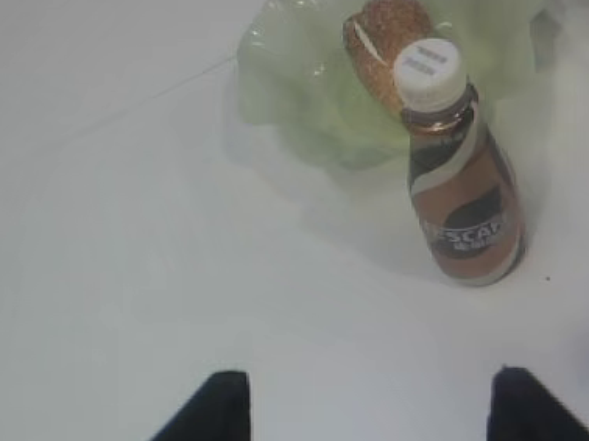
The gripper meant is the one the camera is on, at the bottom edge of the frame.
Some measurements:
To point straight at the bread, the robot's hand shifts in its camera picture up.
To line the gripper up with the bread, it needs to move 2.0 cm to the right.
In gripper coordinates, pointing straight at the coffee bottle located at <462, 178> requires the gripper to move down.
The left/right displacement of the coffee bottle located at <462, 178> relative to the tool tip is 5.0 cm to the right.
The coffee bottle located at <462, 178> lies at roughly 38.0 cm from the camera.
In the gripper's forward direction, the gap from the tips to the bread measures 42.5 cm.
